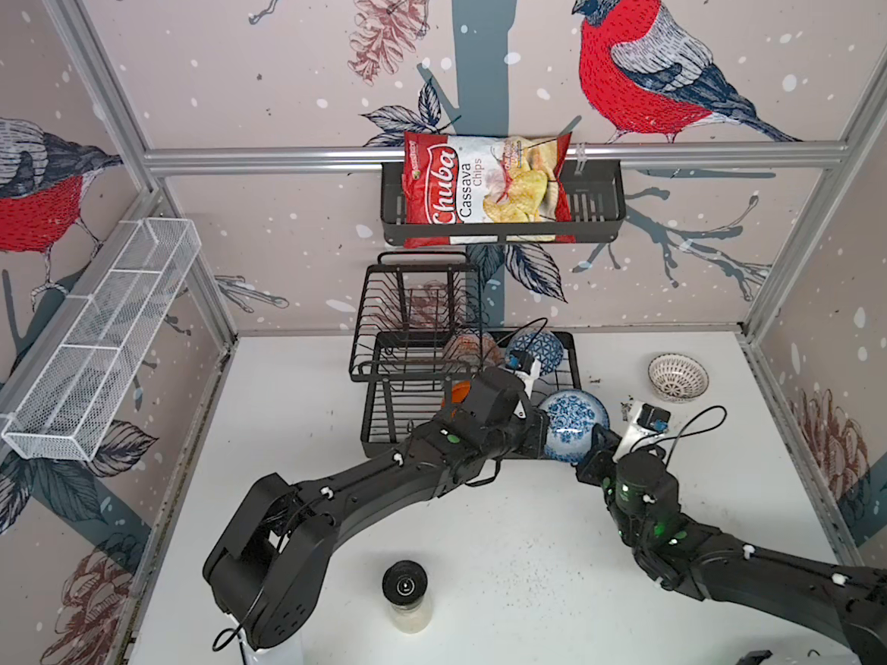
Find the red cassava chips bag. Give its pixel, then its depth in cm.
(517, 203), 90.6 cm
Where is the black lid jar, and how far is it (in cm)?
(404, 582), 76.1 cm
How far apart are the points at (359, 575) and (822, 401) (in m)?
0.914
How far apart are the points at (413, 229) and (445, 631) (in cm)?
64.1
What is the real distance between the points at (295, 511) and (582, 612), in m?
0.535
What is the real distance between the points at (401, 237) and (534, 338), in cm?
35.6
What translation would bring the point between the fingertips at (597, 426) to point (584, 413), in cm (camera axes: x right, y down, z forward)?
-1.7, -1.9, 1.4
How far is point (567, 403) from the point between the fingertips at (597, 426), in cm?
5.8
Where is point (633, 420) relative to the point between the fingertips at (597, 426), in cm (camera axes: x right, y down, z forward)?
2.3, -1.7, -10.5
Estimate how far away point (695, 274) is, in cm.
119.7
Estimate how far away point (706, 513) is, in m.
0.960
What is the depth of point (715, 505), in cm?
96.8
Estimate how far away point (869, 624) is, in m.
0.436
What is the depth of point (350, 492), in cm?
52.7
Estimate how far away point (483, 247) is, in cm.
114.8
